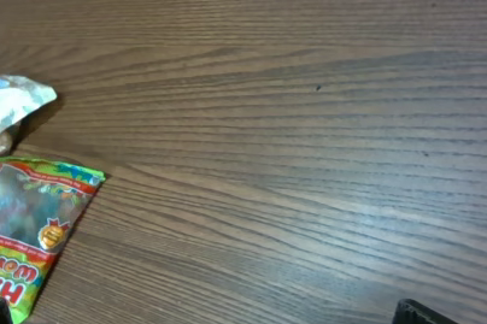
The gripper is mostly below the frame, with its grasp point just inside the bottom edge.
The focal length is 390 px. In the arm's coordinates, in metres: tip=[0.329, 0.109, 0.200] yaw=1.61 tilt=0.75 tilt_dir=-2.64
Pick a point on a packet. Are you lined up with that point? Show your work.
Packet: at (35, 192)
Spot straight below the gripper: (310, 284)
Offset right in the image ≈ -0.241 m
Offset up in the image ≈ 0.080 m
Image right, in the arm's axes = (cos(yaw), sin(yaw)) = (cos(1.61), sin(1.61)) = (-0.039, 0.999)
Image up, in the arm's axes = (-sin(yaw), cos(yaw)) = (-0.999, -0.039)
Move = offset right × image right + offset up × image up = -0.241 × (-0.039, 0.999) + 0.080 × (-0.999, -0.039) = (-0.071, -0.244) m
Goal = tip + move = (0.329, 0.109) + (-0.071, -0.244) = (0.258, -0.135) m
Length of the move = √((-0.071)² + (-0.244)²) = 0.254 m
Lined up (within 0.02 m)? 0.254 ≥ 0.02, so no
